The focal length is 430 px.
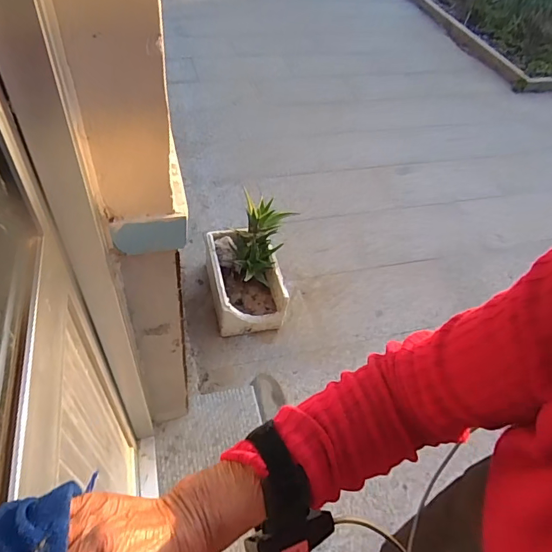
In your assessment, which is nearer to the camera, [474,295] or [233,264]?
[233,264]

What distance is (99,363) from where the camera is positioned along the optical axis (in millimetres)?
724

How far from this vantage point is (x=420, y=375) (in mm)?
343

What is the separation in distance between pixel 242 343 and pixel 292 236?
21.45 inches

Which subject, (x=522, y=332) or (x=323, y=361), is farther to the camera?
(x=323, y=361)

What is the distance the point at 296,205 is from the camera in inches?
76.01

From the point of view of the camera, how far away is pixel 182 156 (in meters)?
2.138

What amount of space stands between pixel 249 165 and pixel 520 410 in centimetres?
196.0

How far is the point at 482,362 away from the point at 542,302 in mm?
63

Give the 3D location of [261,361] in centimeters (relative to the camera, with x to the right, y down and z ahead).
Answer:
(-4.8, 27.7, 142.1)

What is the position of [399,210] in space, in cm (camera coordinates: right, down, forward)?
(58.0, -31.1, 204.6)

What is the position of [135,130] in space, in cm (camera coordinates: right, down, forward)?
(-16.6, -17.2, 49.1)

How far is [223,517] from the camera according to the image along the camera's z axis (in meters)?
0.317

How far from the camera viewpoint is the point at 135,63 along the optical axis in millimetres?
421

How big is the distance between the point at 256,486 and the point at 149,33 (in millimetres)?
414

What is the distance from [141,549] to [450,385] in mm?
235

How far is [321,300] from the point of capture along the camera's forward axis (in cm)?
162.2

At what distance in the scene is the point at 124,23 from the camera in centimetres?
38.9

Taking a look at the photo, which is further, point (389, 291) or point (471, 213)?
point (471, 213)

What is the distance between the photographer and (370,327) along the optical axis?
1.581 meters

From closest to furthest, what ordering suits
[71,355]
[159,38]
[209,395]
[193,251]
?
[159,38] → [71,355] → [209,395] → [193,251]

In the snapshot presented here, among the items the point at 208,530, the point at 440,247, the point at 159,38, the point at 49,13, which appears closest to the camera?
the point at 208,530

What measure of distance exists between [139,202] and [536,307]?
47.8 centimetres
